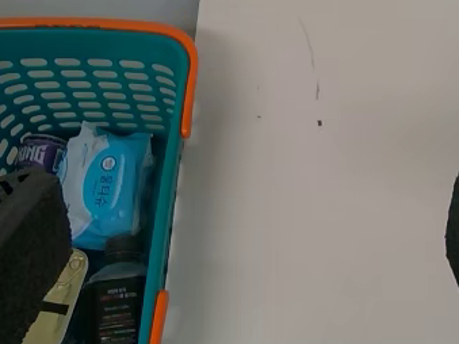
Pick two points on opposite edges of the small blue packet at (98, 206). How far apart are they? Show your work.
Actual size: about 13.1 cm
Endpoints: (91, 248), (111, 133)
Apparent size = sqrt((111 - 91)^2 + (248 - 133)^2) = 117 px
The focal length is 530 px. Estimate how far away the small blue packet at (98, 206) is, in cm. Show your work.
Distance = focal length * actual size / apparent size = 530 * 13.1 / 117 = 59.3 cm
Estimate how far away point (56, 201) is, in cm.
11.0
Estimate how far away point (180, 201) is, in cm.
46.0
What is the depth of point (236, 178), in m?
0.472
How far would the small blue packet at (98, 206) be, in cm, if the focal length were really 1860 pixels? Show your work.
Distance = focal length * actual size / apparent size = 1860 * 13.1 / 117 = 208.3 cm
